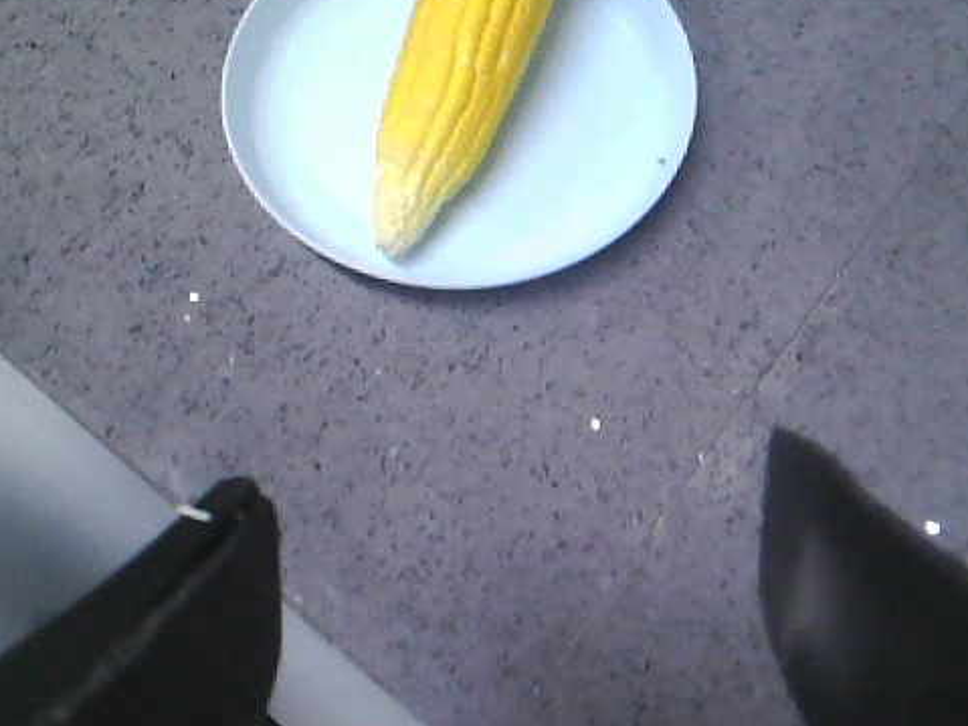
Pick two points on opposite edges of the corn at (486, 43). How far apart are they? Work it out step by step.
Physical size ≈ 4.5 cm
Edges: (413, 18), (528, 58)
Apparent size = √((528 - 413)² + (58 - 18)²) = 122 px
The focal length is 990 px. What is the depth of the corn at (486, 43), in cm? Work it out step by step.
Depth = focal length × physical size / apparent size = 990 × 4.5 / 122 = 36.5 cm
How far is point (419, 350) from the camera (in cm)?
35.9
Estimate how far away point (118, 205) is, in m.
0.383
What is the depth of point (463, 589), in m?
0.323
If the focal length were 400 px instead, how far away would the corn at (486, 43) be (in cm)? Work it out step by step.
Depth = focal length × physical size / apparent size = 400 × 4.5 / 122 = 14.8 cm
